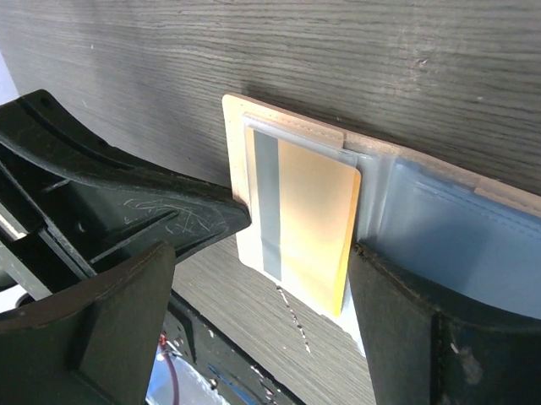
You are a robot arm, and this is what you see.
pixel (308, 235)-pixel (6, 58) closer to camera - pixel (308, 235)
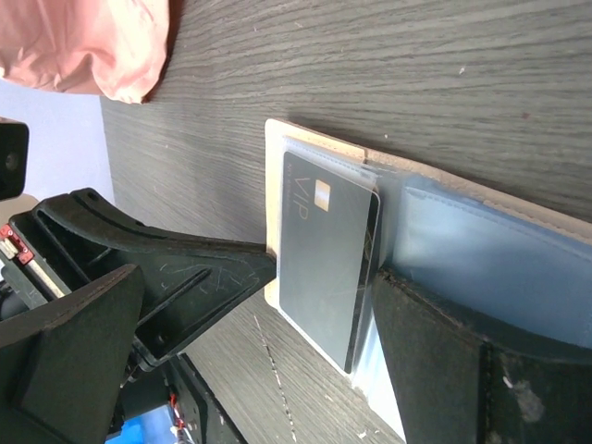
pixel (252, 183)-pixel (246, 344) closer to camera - pixel (252, 183)
